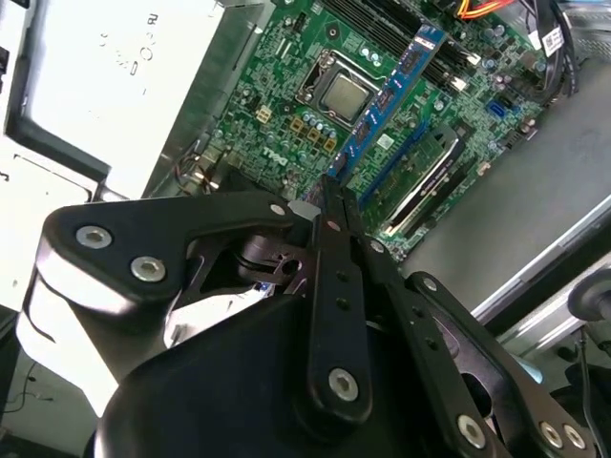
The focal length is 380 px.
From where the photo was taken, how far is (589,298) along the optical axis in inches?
17.83

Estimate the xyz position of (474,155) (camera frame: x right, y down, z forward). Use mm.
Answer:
(160, -67, 353)

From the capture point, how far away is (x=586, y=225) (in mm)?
224

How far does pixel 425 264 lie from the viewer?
15.16 inches

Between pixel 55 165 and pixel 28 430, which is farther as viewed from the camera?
pixel 28 430

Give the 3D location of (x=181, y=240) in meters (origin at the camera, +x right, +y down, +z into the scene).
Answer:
(-0.028, 0.003, 0.085)

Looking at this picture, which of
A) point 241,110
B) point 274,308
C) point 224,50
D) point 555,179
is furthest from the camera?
point 241,110

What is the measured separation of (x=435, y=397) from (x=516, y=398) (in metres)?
0.031

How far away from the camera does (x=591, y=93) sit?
29.7cm

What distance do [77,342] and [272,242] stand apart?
58mm

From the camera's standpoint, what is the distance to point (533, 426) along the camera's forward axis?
0.269ft

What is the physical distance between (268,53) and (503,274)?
0.838 feet

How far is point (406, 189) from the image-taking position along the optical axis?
1.023 feet

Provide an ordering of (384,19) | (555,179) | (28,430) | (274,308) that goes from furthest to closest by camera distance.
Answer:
(28,430), (384,19), (555,179), (274,308)

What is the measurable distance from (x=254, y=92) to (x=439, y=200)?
0.208 metres

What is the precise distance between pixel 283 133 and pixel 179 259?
29.4 centimetres

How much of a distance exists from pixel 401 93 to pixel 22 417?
8.441ft

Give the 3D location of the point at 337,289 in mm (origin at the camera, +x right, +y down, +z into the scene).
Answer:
(8, 15, 90)

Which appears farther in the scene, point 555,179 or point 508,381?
point 555,179

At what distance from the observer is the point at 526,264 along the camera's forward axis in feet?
0.804

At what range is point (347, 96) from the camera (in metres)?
0.333

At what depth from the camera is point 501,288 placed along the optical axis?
0.253m

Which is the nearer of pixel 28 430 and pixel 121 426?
pixel 121 426
